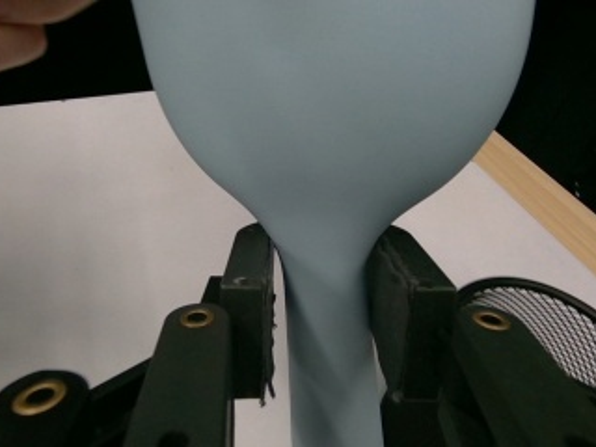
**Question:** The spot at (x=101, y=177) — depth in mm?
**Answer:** 340 mm

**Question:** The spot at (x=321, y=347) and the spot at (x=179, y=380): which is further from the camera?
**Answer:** the spot at (x=321, y=347)

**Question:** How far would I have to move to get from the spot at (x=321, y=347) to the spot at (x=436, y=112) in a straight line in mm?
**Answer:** 52 mm

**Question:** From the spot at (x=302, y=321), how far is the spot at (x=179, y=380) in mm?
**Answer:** 37 mm

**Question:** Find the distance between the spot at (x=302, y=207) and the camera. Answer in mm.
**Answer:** 79 mm

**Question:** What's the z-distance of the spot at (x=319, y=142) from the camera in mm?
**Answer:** 72 mm

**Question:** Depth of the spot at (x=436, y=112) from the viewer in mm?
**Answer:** 71 mm

